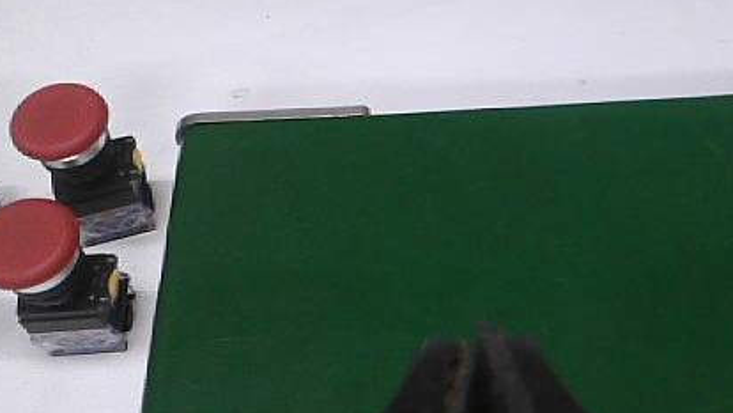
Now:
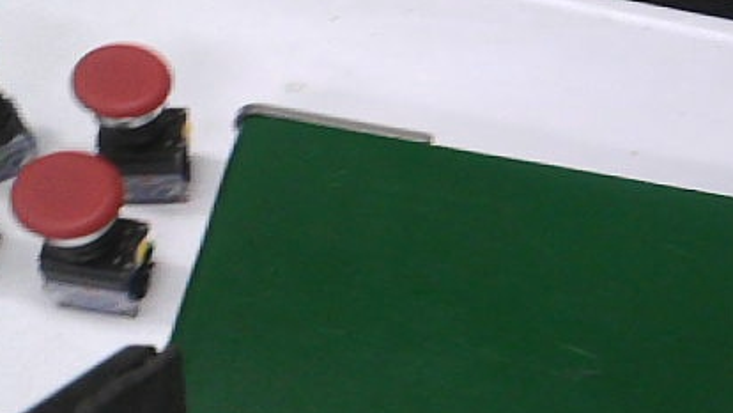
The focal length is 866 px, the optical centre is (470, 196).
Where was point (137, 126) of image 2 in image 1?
[84, 162]
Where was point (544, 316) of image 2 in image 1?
[511, 258]
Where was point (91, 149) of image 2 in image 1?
[49, 197]
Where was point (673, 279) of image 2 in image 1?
[632, 194]
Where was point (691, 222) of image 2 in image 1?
[641, 136]
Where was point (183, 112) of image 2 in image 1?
[130, 140]
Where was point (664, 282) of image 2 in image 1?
[624, 200]
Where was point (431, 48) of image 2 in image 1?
[366, 25]
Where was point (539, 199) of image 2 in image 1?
[486, 147]
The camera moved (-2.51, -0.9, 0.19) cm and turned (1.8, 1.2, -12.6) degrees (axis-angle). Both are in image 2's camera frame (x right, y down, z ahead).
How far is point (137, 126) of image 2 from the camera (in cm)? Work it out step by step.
In image 1: (84, 162)
Lens distortion: small
Without the rotation = (84, 162) rotated by (-1.8, -1.2, 12.6) degrees = (77, 103)
Shift in x = 77 - 137 = -60 px
Pixels from centre = 77 - 470 = -393 px
Depth = (focal length · move right - pixels from centre · move ahead) / shift = (866 · (-2.51) - (-393) · 0.19) / (-60) = (-2173.66 - (-74.67)) / (-60) = -2098.99 / (-60) = 35.0 cm
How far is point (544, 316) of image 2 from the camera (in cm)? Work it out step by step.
In image 1: (511, 258)
Lens distortion: small
Without the rotation = (511, 258) rotated by (-1.8, -1.2, 12.6) degrees = (476, 291)
Shift in x = 476 - 544 = -68 px
Pixels from centre = 476 - 470 = 6 px
Depth = (focal length · move right - pixels from centre · move ahead) / shift = (866 · (-2.51) - 6 · 0.19) / (-68) = (-2173.66 - 1.14) / (-68) = -2174.8 / (-68) = 32.0 cm
